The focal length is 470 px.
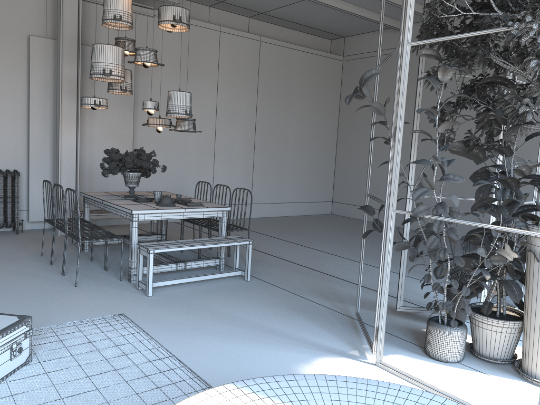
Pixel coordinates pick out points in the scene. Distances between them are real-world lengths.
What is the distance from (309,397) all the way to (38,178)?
21.6 ft

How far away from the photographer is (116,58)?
5527mm

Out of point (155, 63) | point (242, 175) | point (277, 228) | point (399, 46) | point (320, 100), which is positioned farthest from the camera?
point (320, 100)

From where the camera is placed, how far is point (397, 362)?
3460mm

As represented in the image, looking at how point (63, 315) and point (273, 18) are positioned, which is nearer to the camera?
point (63, 315)

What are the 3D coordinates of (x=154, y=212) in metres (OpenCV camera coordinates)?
(-1.24, 0.11, 5.02)

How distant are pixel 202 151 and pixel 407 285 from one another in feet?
17.0

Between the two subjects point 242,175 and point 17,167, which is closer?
point 17,167

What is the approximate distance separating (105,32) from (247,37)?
9.60 ft

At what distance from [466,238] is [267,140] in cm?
704

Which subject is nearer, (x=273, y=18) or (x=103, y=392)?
(x=103, y=392)

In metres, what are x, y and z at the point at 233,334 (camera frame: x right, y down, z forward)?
(-0.29, 1.07, 3.78)

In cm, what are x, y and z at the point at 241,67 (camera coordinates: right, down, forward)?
(-59, -277, 961)

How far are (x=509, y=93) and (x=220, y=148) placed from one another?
712 centimetres

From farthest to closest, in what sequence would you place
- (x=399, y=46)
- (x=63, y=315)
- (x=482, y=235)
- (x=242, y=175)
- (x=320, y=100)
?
(x=320, y=100)
(x=242, y=175)
(x=63, y=315)
(x=482, y=235)
(x=399, y=46)

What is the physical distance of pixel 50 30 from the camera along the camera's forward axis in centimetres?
735

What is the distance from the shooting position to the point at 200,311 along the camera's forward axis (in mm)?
4270

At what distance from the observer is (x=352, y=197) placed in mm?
11258

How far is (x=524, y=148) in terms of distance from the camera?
26.6 feet

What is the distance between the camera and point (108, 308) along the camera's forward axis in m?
4.21

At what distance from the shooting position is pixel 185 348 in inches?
137

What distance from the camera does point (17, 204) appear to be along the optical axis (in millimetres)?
7057

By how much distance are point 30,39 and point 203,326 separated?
5589 mm
